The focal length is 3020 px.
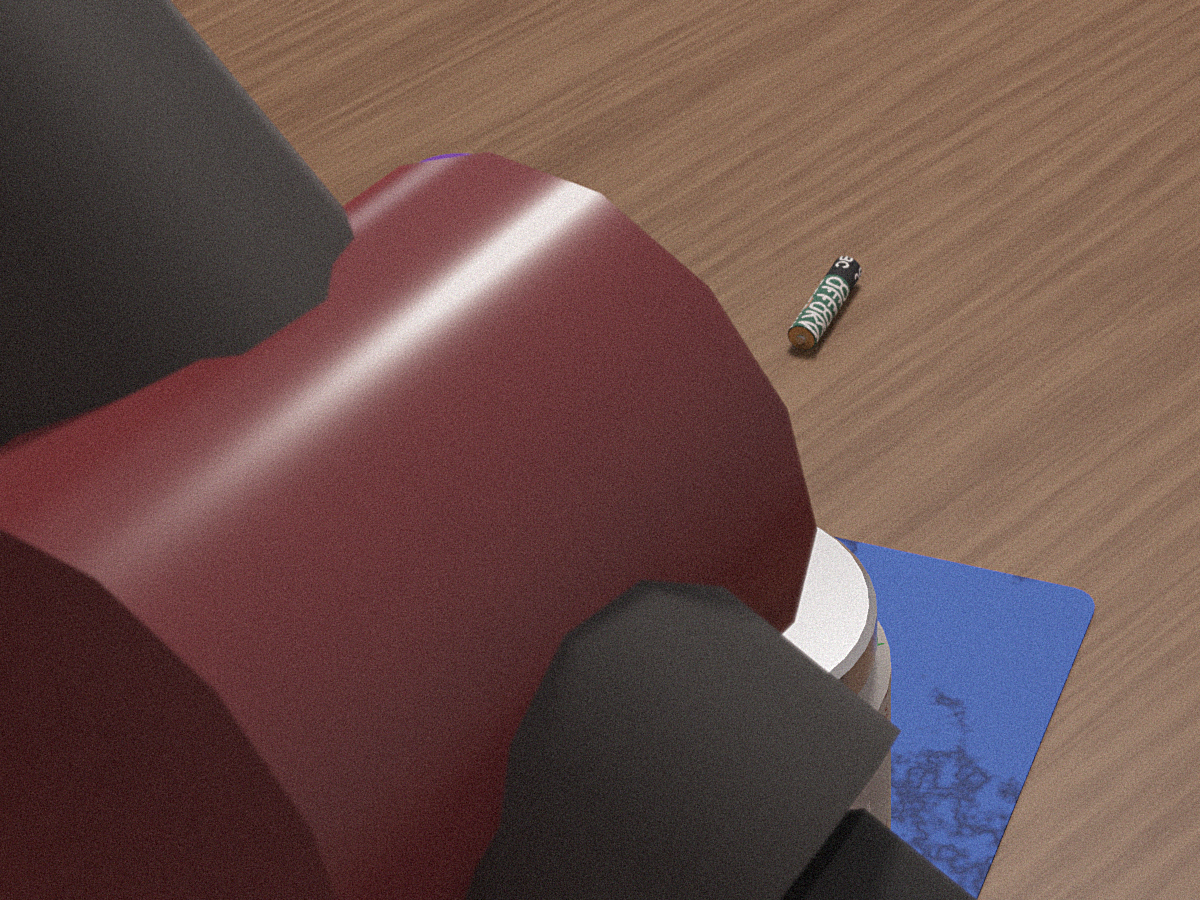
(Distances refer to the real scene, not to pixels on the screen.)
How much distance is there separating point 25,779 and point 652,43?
830 mm

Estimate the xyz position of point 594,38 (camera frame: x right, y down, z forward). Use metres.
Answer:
(-0.002, -0.164, 1.204)

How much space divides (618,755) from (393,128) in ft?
2.62

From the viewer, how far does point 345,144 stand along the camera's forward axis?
1154 mm

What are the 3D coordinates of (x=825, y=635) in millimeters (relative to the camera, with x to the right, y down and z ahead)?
(53, 44, 712)

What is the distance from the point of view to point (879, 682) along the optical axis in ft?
2.38

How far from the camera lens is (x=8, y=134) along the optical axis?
15.63 inches

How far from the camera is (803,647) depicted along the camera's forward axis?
0.71m

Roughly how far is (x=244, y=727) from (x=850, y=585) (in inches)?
15.13

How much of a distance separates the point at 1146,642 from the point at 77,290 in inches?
22.59

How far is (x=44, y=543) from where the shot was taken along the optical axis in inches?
14.32

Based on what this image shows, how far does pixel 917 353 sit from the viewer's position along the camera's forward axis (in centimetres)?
103.0

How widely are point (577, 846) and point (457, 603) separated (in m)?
0.04

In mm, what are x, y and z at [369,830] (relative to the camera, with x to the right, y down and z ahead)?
(-28, 46, 365)

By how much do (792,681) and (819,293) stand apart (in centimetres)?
65.1

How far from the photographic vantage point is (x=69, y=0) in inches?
16.04

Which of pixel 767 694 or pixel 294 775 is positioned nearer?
pixel 294 775

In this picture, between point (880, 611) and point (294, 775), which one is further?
point (880, 611)

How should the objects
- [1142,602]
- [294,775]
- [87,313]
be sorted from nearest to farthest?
[294,775] < [87,313] < [1142,602]

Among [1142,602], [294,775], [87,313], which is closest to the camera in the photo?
[294,775]

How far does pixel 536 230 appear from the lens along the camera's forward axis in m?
0.41

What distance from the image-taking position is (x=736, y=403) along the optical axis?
410mm
